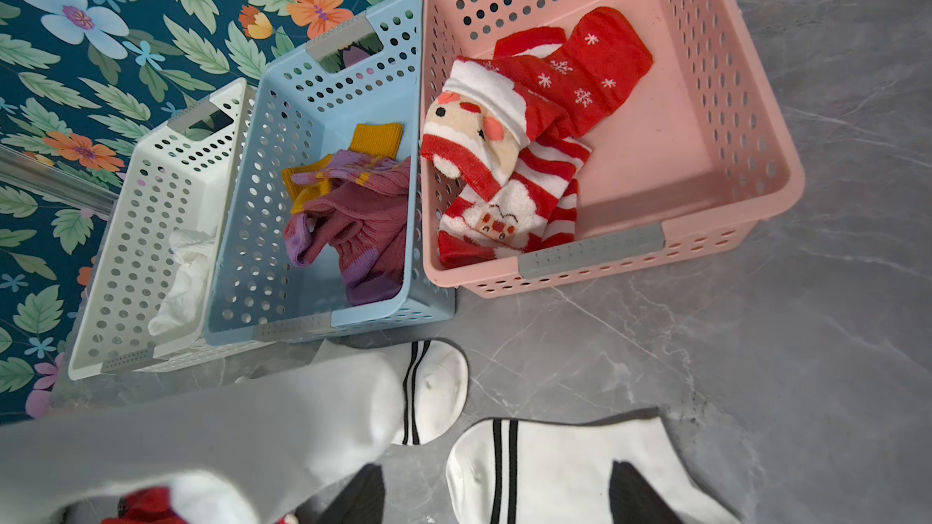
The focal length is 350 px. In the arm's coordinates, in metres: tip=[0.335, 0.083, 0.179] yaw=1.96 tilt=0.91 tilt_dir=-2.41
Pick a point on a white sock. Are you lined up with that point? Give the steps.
White sock: pixel (530, 512)
Going straight down, the gripper lands at: (582, 452)
Gap right in the image ≈ -0.039 m
Gap up in the image ≈ -0.036 m
Image right, in the arm's axes = (cos(yaw), sin(yaw)) = (cos(1.96), sin(1.96)) = (-0.379, 0.925)
Image up, in the arm's axes = (-sin(yaw), cos(yaw)) = (-0.925, -0.379)
Move = gap right · image right + gap up · image up = -0.039 · (-0.379, 0.925) + (-0.036) · (-0.925, -0.379) = (0.048, -0.022) m
Target = tip + move = (0.335, 0.083) + (0.048, -0.022) = (0.383, 0.061) m
Distance to move = √(0.048² + (-0.022)²) = 0.053 m
Lined up (within 0.02 m)? 0.053 ≥ 0.02, so no
